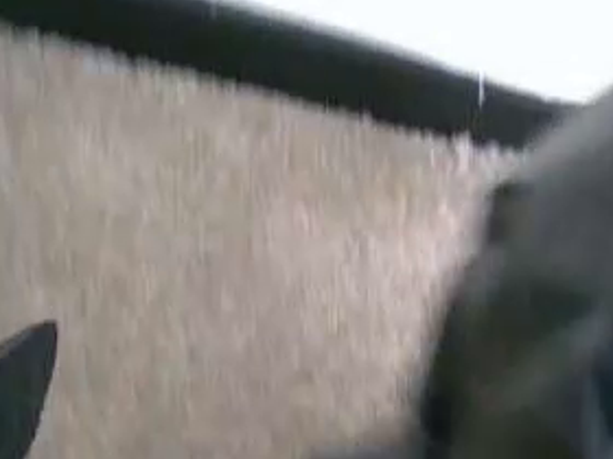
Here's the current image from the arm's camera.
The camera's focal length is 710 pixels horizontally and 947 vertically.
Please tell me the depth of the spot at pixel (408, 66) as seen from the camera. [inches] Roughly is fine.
About 22 in.
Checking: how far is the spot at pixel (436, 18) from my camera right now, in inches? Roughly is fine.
Looks like 22 in.
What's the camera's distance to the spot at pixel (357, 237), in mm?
I'd estimate 533 mm.
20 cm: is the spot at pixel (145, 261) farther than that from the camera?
Yes.
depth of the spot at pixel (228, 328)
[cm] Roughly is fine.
It's roughly 44 cm from the lens.
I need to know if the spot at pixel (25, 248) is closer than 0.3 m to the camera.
No.
